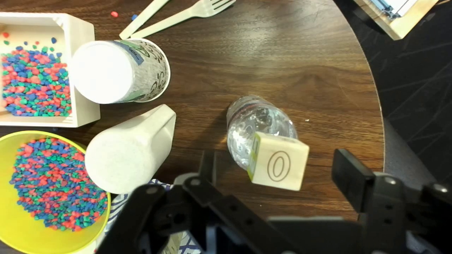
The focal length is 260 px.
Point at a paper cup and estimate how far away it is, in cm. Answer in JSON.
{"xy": [151, 70], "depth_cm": 30.6}
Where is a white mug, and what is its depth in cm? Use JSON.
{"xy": [131, 151], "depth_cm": 28.5}
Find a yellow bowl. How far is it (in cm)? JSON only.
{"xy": [53, 197], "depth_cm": 38.6}
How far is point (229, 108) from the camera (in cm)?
37.6
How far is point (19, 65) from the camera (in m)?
0.357
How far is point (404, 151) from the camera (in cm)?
118.9
